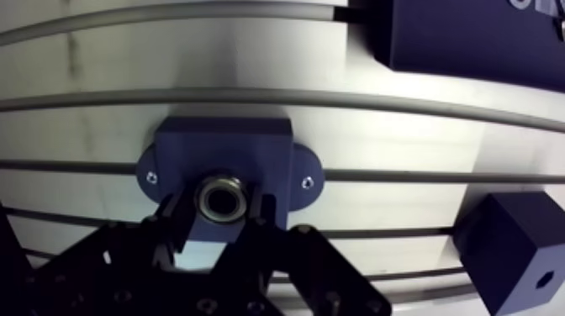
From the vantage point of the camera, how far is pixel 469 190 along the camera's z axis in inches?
8.48

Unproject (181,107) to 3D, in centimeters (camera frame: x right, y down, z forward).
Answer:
(-5.8, -3.5, 18.2)

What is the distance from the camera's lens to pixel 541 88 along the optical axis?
0.146 meters

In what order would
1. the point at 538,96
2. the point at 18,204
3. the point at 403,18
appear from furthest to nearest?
the point at 18,204
the point at 538,96
the point at 403,18

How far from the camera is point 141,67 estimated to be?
0.554 ft

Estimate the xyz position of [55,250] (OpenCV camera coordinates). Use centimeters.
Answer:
(-20.6, 7.7, 23.8)

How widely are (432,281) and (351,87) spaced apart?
7.95 inches

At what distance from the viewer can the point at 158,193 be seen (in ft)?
0.643

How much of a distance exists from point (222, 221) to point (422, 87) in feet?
0.467

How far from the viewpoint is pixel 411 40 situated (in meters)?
0.158

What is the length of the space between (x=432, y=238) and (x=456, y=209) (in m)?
0.031

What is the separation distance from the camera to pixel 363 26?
0.162 metres

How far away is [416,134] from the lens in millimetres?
193

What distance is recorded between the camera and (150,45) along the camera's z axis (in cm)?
16.3

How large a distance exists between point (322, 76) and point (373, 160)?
6.5 centimetres

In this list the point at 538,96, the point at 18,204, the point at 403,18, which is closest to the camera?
the point at 403,18

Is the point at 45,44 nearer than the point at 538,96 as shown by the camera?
Yes

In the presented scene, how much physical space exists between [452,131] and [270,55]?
128 millimetres

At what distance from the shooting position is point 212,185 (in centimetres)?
17.0

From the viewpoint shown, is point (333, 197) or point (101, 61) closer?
point (101, 61)

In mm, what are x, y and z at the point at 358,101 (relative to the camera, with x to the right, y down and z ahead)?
(48, -40, 189)

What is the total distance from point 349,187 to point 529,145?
155mm

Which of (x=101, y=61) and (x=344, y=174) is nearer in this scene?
(x=101, y=61)
